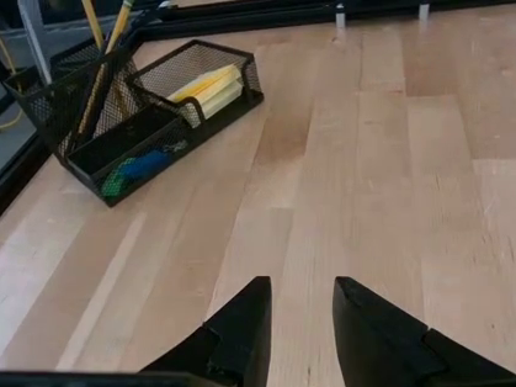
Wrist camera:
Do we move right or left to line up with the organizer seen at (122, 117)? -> left
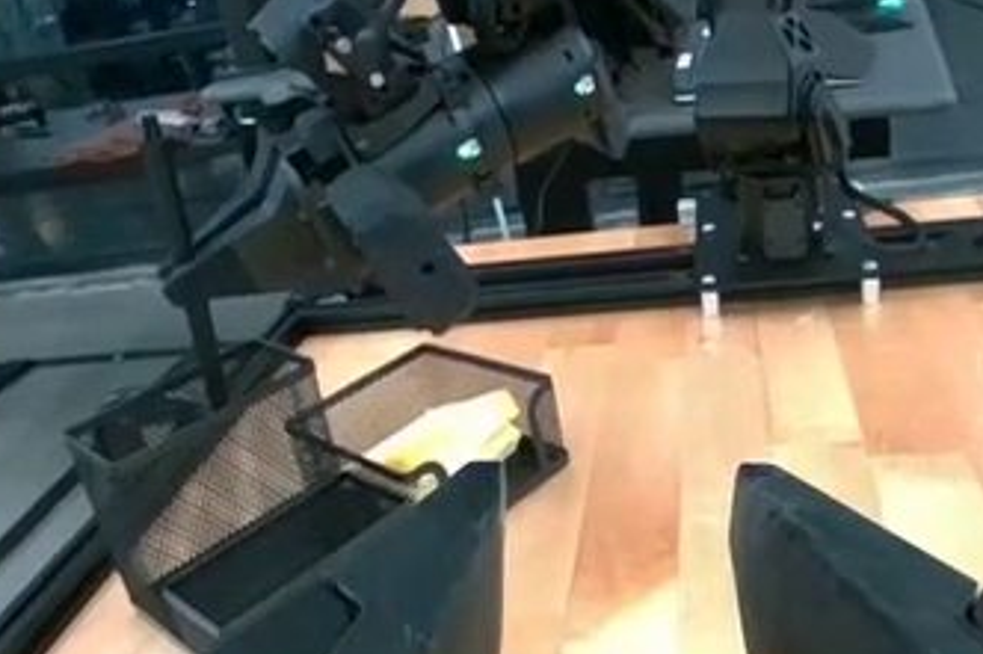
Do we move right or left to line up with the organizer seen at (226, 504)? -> left
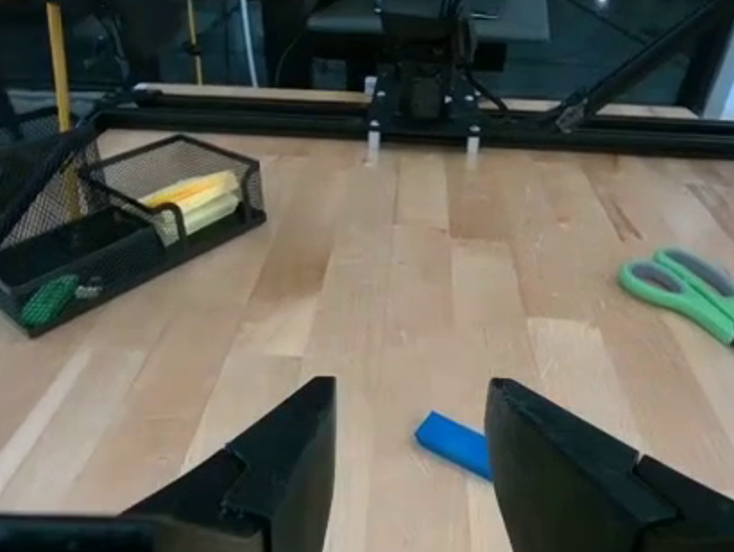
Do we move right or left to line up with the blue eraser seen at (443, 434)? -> right
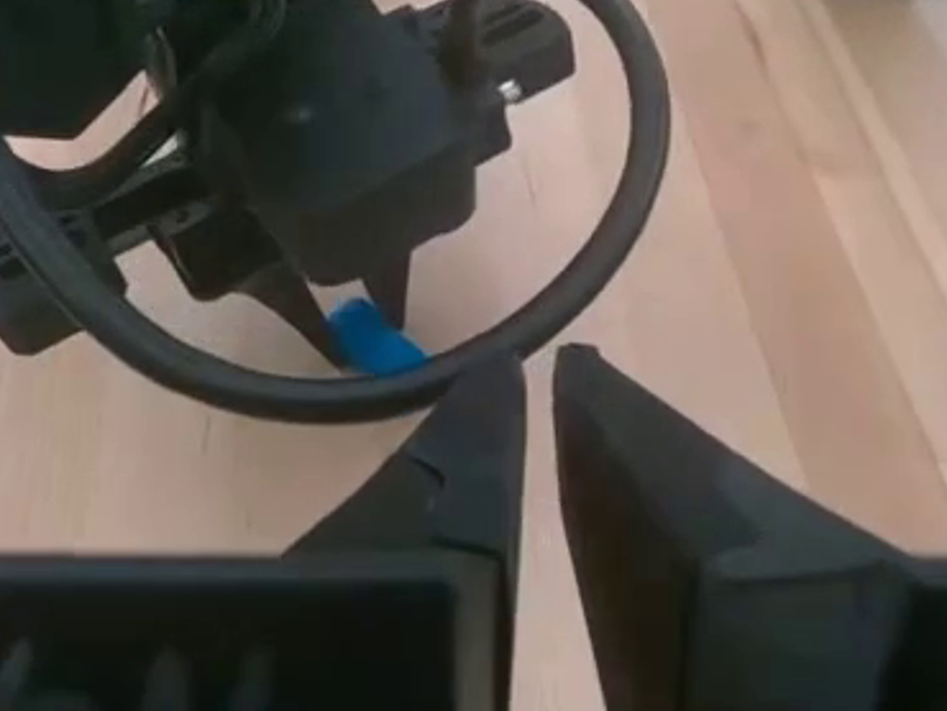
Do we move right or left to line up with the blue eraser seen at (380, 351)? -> left
